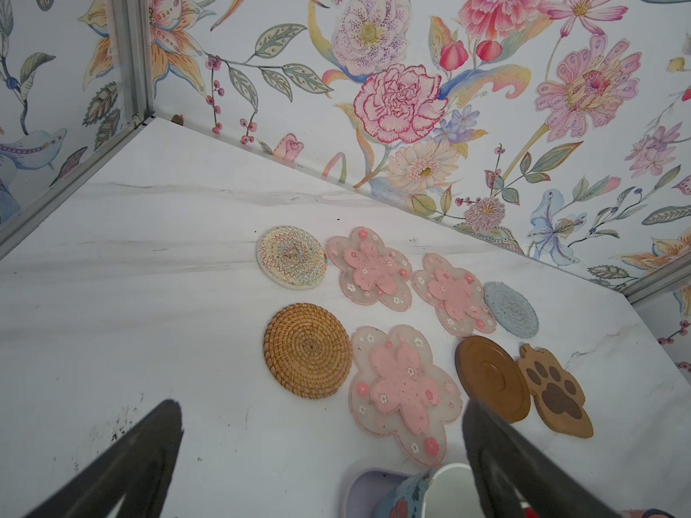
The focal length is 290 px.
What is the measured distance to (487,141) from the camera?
1.878ft

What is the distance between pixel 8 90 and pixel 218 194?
0.792 ft

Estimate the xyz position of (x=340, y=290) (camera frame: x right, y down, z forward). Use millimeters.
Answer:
(-10, 41, 417)

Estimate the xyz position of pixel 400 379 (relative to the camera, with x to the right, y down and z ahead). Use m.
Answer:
(0.065, 0.139, 0.370)

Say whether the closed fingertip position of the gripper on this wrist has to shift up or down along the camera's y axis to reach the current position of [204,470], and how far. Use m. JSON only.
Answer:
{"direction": "down", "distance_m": 0.117}

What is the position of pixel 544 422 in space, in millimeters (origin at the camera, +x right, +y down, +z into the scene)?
(269, 208, 425)

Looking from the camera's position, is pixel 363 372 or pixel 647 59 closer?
pixel 363 372

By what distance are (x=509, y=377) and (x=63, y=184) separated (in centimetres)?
69.3

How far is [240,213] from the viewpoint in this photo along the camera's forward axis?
0.426m

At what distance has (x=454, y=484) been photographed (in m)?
0.234

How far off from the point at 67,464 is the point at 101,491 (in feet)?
0.779

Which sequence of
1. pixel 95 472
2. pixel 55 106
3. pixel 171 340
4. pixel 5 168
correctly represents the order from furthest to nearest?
pixel 55 106, pixel 5 168, pixel 171 340, pixel 95 472

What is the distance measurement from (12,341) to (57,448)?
0.325 feet

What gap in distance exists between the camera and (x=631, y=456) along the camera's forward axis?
0.453m

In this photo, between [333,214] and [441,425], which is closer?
[441,425]

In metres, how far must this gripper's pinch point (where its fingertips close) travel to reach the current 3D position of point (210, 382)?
0.232

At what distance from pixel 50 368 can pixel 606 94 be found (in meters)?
0.819

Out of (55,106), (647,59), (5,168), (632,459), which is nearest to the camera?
(5,168)

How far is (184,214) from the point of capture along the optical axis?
0.383m

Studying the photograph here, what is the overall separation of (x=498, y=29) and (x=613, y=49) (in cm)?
18.0

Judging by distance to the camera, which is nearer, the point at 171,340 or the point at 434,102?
the point at 171,340

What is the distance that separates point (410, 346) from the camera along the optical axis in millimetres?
407

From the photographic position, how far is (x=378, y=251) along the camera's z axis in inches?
19.66

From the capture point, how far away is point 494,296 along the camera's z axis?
548 mm

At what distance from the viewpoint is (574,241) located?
2.407 feet

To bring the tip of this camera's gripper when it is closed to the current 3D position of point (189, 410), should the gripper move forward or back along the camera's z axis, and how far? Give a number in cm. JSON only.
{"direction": "forward", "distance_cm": 16.3}

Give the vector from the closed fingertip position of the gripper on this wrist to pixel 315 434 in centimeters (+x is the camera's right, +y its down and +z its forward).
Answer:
(-2.2, 11.4, 19.8)
